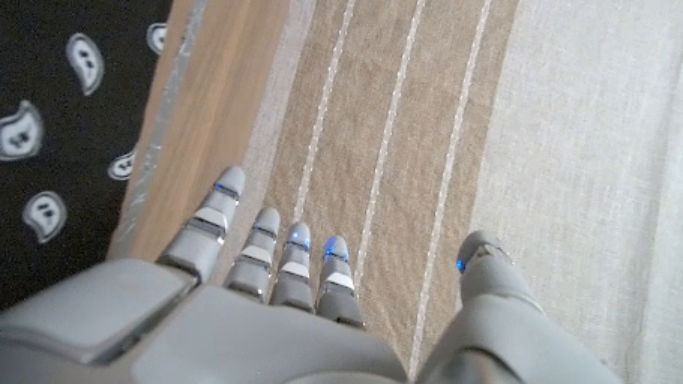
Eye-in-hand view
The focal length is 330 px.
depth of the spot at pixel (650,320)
Around 55.0 centimeters
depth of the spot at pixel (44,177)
Around 13.8 centimeters
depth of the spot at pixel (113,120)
Around 16.8 centimeters
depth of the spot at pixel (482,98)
Around 57.2 centimeters
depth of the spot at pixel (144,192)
Around 23.5 centimeters
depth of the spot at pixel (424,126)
Around 55.0 centimeters
